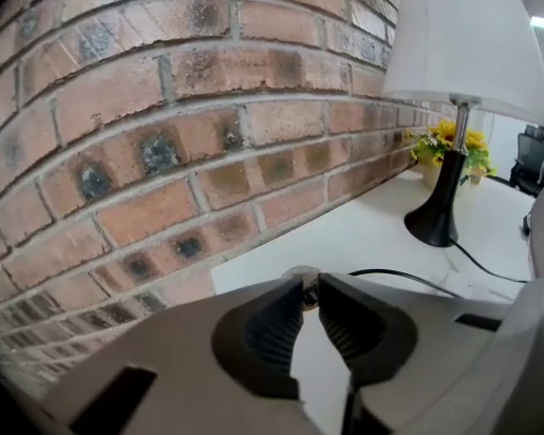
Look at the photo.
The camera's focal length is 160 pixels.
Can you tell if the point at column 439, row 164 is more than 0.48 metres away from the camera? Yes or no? No.
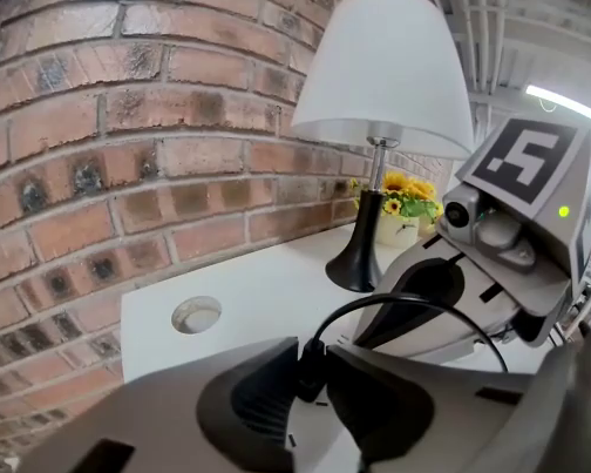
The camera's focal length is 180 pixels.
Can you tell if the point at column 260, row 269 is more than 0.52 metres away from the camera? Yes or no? No.
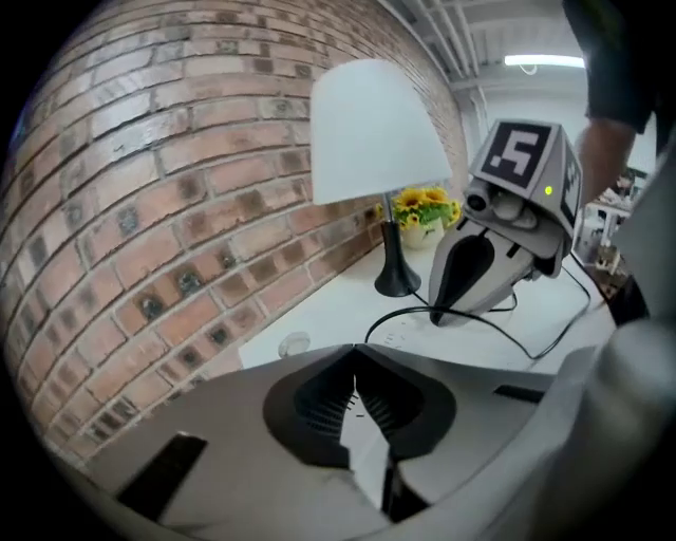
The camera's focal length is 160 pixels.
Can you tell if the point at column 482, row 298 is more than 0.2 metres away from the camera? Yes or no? No.
